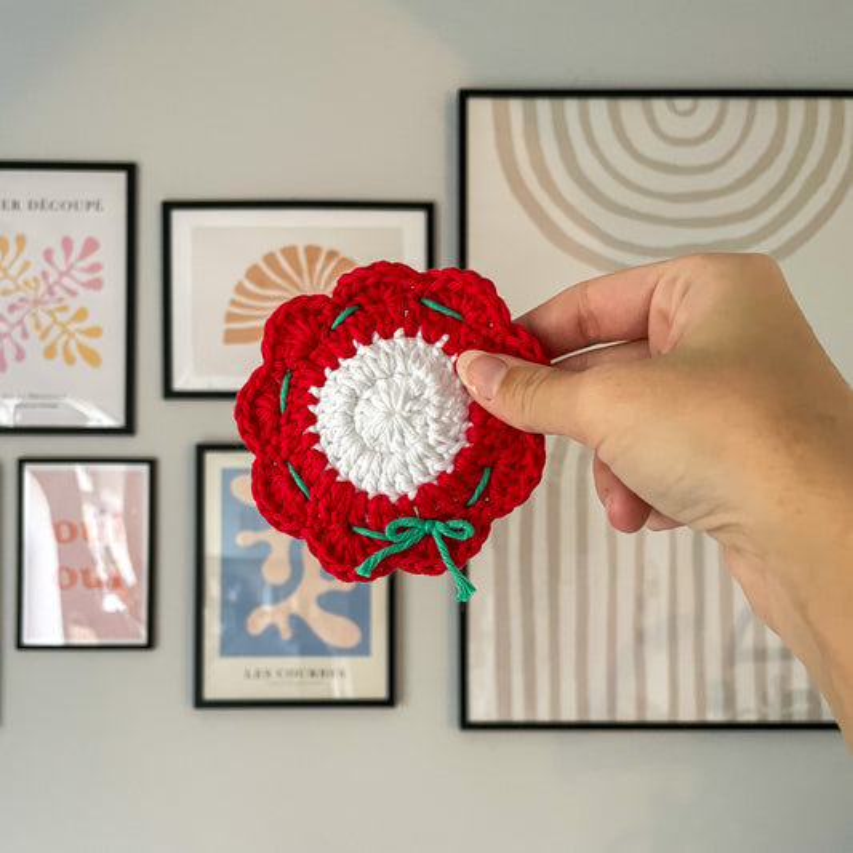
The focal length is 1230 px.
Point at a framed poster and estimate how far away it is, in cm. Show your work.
Position in the image: (560, 543)
Opposite edges: (608, 725), (661, 92)
Size in pixels = sqrt((661 - 608)**2 + (725 - 92)**2) = 635 px
Actual size ~ 71.4 cm
Distance from the camera = focal length * actual size / size in pixels = 1230 * 71.4 / 635 = 138.3 cm
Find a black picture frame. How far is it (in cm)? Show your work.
Position in the image: (482, 256)
Opposite edges: (544, 93), (626, 727)
Size in pixels = sqrt((626 - 544)**2 + (727 - 93)**2) = 639 px
Actual size ~ 71.4 cm
Distance from the camera = focal length * actual size / size in pixels = 1230 * 71.4 / 639 = 137.4 cm
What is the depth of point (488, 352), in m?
0.926
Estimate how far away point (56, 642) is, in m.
1.379
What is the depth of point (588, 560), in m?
1.372
